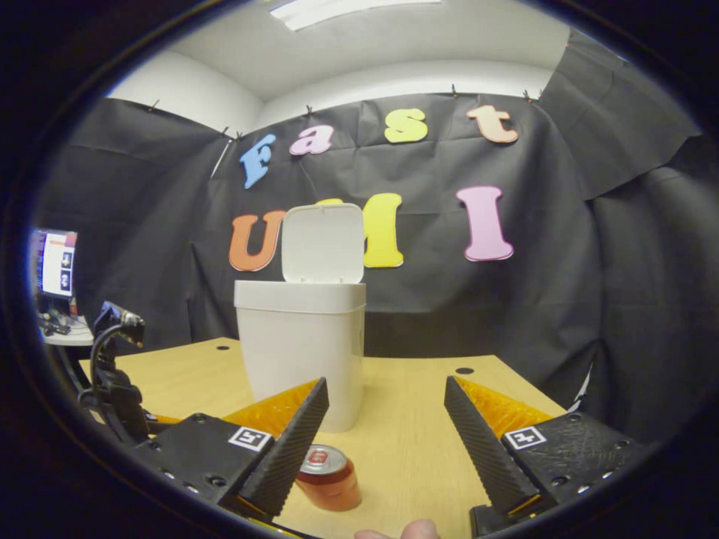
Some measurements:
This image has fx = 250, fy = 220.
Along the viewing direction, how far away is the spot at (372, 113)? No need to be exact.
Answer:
38 inches
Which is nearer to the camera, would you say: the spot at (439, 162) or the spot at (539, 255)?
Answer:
the spot at (539, 255)
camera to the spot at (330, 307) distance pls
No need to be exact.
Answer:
13 inches
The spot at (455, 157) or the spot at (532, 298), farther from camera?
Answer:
the spot at (455, 157)
